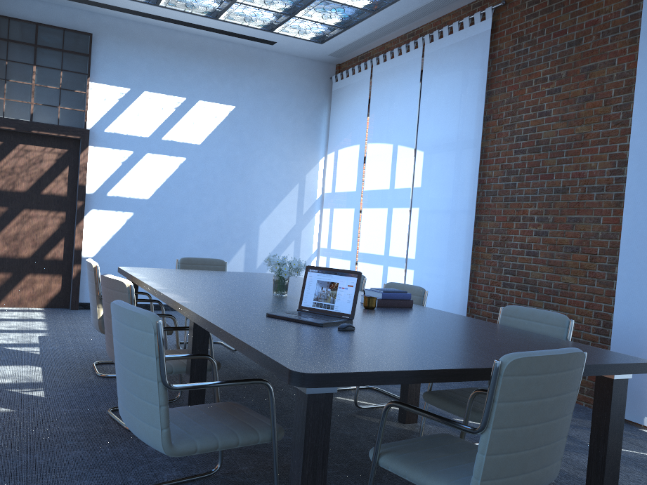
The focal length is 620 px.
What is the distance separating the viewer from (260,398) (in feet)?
15.4

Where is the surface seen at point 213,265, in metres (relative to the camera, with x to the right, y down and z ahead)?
(-1.19, 0.25, 6.78)

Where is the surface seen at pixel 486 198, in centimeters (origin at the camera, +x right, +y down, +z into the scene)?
(171, -46, 651)

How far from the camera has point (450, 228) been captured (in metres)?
6.91

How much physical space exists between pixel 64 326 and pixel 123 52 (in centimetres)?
388

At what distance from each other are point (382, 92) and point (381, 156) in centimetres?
88

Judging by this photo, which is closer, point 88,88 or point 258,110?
point 88,88

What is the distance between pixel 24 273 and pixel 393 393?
18.3 ft

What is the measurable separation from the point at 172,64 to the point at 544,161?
5.52 meters

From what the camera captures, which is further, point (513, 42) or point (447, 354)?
point (513, 42)

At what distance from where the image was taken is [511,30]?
20.8 feet

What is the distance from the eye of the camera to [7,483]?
2.90 meters

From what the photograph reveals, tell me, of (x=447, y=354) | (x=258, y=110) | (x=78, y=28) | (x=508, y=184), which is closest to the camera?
(x=447, y=354)

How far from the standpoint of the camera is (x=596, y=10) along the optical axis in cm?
538

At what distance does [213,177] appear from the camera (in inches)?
364

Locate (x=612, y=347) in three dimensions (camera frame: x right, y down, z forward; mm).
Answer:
(2303, 838, 4894)

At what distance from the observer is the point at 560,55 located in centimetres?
572

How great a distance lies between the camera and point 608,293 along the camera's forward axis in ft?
16.6

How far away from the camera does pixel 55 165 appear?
27.5 ft

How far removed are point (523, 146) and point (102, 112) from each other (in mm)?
5604

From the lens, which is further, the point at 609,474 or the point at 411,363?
the point at 609,474

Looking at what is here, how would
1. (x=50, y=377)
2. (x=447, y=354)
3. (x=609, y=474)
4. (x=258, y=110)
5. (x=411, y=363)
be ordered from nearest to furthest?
(x=411, y=363)
(x=447, y=354)
(x=609, y=474)
(x=50, y=377)
(x=258, y=110)

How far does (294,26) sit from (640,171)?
5.14 metres
